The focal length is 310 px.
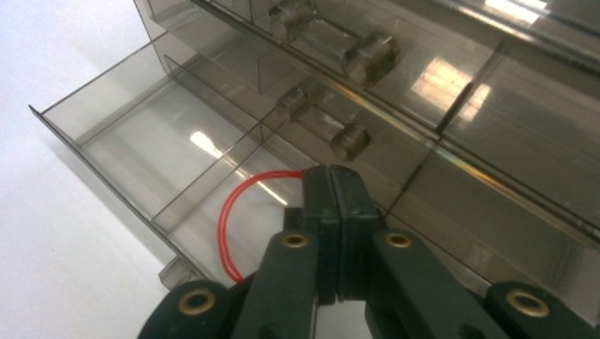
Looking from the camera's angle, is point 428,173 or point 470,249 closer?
point 428,173

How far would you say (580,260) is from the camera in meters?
0.08

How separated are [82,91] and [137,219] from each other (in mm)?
67

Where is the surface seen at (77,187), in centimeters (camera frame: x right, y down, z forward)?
(-11.0, 0.8, 15.1)

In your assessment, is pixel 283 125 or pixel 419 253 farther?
pixel 283 125

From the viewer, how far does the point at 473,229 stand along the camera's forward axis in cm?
10.3

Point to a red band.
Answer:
[224, 225]

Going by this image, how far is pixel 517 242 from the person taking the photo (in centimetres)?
9.3

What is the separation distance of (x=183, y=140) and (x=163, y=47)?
0.05 metres

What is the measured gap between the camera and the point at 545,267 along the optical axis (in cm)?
9.2

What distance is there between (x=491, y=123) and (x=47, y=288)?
0.566 feet

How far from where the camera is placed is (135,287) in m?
0.13

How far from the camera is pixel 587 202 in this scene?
71 mm

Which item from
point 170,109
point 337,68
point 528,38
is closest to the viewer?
point 528,38

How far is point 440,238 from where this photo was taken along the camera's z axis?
0.14 metres

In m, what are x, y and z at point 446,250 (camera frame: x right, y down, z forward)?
(0.066, 0.036, 0.137)

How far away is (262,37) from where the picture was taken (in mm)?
108

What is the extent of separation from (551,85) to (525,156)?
0.02 m
